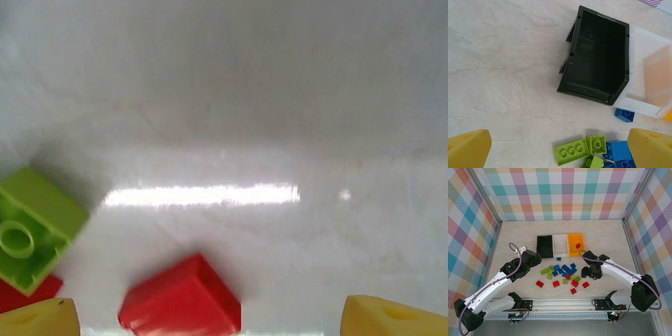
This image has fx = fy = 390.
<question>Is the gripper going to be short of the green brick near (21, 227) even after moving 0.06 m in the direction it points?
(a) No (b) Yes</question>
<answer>a</answer>
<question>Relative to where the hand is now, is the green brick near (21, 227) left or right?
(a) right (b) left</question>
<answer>b</answer>
